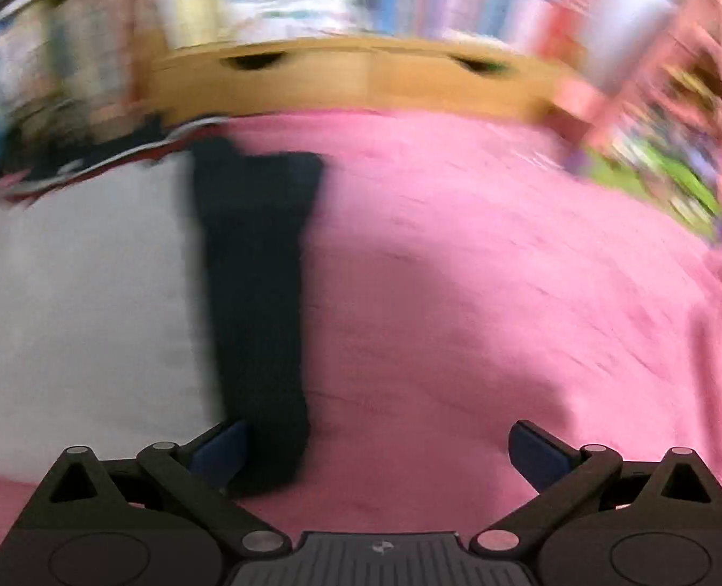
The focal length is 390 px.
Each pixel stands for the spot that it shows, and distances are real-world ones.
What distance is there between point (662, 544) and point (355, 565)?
0.160ft

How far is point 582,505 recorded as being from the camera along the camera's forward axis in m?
0.061

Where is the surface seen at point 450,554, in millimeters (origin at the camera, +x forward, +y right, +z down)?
(50, 13, 38)

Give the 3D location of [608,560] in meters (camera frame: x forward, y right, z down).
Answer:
(0.041, 0.036, 0.038)

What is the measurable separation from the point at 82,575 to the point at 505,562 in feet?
0.204

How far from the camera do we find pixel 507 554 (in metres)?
0.049

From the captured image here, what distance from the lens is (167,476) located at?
7.1 centimetres

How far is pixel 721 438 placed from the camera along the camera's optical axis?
162mm

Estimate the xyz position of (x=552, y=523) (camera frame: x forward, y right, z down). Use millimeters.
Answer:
(55, 32, 39)

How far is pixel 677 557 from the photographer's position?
3.6 cm

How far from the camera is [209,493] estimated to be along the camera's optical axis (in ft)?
0.219

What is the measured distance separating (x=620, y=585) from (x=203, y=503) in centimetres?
7.0

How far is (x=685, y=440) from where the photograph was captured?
0.166 m

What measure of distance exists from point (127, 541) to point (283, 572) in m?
0.027

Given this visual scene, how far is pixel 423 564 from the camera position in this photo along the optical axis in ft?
0.157

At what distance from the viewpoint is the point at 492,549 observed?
0.164ft
